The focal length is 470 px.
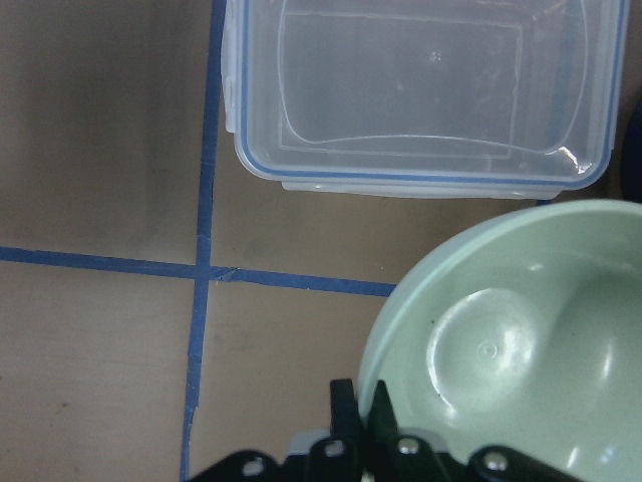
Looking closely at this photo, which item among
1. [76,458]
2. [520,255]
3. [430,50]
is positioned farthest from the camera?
[76,458]

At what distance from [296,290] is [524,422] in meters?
0.179

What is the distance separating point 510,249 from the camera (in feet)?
0.559

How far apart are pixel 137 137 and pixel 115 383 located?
0.179m

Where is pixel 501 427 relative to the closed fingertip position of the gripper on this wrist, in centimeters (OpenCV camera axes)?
(6.3, 2.1, 3.6)

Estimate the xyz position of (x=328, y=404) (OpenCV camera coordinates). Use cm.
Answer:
(0.4, 12.2, 35.0)

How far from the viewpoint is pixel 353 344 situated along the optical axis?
344mm

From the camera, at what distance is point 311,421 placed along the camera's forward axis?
35.2 cm

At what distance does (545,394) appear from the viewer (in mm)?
201

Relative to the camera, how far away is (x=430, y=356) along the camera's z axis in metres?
0.197

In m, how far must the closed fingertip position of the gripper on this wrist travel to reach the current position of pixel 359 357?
0.189

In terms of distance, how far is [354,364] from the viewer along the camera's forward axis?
346 millimetres

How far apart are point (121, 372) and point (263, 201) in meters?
0.164

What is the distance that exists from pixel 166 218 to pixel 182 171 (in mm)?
35

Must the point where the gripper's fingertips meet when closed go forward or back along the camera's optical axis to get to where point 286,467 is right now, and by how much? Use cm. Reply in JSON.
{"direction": "back", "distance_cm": 4.8}

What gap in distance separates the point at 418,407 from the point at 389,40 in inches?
9.21

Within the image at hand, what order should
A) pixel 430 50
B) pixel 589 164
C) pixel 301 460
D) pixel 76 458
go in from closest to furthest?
pixel 301 460
pixel 589 164
pixel 430 50
pixel 76 458

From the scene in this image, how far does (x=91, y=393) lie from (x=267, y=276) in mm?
157

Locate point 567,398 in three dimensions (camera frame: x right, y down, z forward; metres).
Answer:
(0.104, 0.067, 0.199)

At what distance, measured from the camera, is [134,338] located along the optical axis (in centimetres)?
33.9

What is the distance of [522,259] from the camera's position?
17.5 centimetres

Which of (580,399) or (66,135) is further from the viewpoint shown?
(66,135)

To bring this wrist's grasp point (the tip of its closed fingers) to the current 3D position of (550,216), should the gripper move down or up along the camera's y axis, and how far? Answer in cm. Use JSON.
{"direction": "up", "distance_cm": 6.6}

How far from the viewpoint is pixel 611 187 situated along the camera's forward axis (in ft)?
1.099

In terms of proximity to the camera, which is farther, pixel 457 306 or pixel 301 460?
pixel 457 306

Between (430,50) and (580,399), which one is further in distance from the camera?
(430,50)

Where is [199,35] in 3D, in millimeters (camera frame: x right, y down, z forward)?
(-83, -137, 311)
